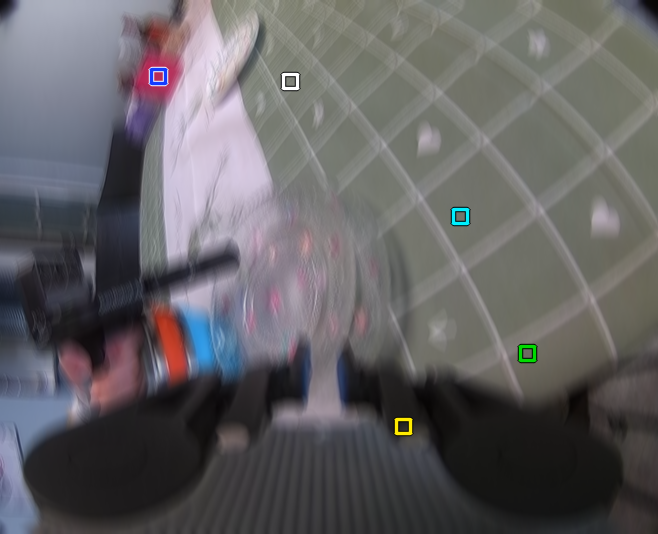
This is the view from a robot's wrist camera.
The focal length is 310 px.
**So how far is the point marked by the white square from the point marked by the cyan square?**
22.6 centimetres

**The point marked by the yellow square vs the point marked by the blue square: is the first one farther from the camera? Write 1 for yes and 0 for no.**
0

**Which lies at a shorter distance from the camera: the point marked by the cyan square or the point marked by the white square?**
the point marked by the cyan square

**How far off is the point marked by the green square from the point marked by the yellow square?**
9.5 centimetres

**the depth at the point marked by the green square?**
11.7 centimetres

